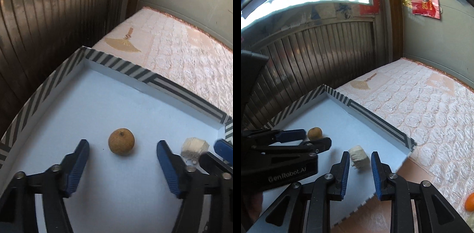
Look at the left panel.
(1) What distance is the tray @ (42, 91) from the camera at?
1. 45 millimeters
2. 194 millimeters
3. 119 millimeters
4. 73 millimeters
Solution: 3
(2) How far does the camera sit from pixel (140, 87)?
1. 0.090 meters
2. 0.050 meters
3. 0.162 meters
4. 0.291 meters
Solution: 3
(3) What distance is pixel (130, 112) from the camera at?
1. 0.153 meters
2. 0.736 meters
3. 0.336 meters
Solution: 1
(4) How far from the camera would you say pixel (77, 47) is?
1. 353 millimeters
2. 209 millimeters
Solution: 1
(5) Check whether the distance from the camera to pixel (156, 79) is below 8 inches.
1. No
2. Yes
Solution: 2
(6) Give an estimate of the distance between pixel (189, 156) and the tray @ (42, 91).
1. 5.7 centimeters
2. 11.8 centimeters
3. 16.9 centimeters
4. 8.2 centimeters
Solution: 3
